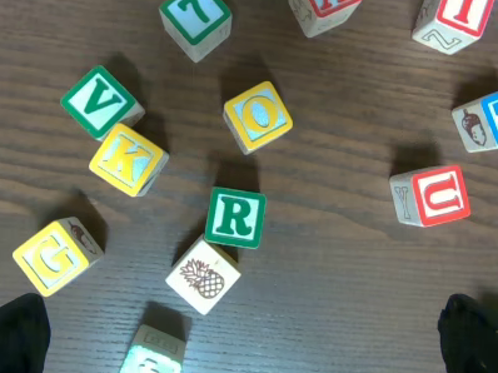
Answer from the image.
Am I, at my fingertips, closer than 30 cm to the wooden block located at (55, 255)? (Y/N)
Y
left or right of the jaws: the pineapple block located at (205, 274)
left
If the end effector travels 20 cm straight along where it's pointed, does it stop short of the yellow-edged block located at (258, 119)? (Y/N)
N
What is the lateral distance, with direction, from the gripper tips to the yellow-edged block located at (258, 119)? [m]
right: 0.010 m
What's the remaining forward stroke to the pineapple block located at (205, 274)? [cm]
10.2 cm
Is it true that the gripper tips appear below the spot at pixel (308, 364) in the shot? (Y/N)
N
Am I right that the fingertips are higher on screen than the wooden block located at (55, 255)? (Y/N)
N
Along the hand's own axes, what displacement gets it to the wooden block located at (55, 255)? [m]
left: 0.097 m, then down: 0.061 m, then forward: 0.102 m
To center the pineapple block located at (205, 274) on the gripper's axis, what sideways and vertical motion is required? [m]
left: 0.018 m, then down: 0.072 m
